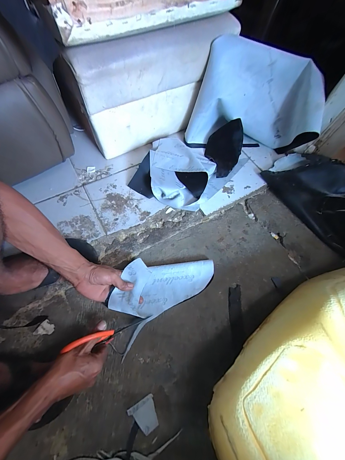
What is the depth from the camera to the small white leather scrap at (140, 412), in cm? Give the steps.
Edges: (136, 403), (155, 428)
True size across the view ≈ 6.7 cm
Apparent size = √((155 − 136)² + (428 − 403)²) = 31 px
Focal length ≈ 190 px
Distance from the camera = focal length × true size ÷ apparent size = 190 × 6.7 ÷ 31 = 41.1 cm
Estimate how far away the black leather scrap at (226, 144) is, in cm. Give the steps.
Edges: (232, 119), (219, 178)
True size across the view ≈ 21.4 cm
Apparent size = √((232 − 219)² + (178 − 119)²) = 60 px
Distance from the camera = focal length × true size ÷ apparent size = 190 × 21.4 ÷ 60 = 67.8 cm
